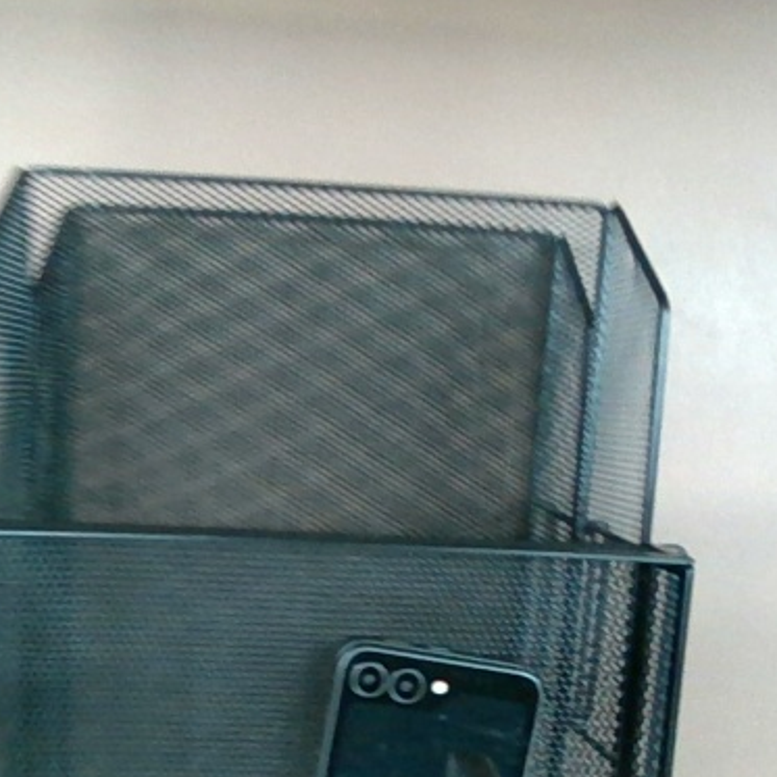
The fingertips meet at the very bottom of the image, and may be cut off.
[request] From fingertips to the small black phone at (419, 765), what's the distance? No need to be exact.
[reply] 13 cm
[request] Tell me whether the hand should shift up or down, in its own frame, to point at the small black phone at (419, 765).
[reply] down
